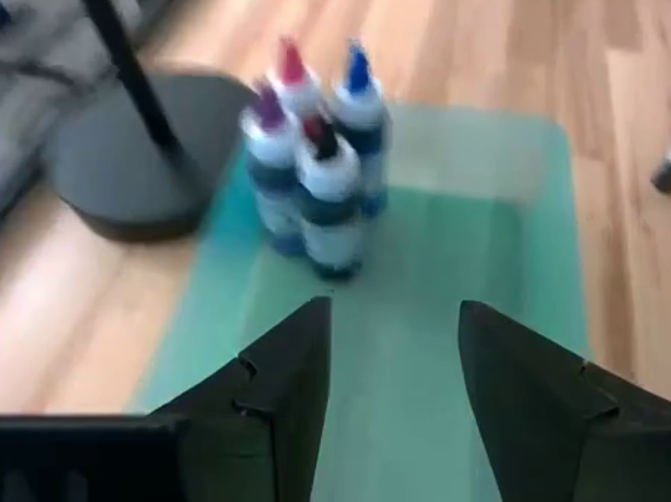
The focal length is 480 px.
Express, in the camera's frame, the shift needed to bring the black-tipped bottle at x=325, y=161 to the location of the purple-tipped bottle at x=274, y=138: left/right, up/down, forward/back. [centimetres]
2.7 cm left, 1.4 cm up and 1.0 cm forward.
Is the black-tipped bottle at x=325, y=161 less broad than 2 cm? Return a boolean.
False
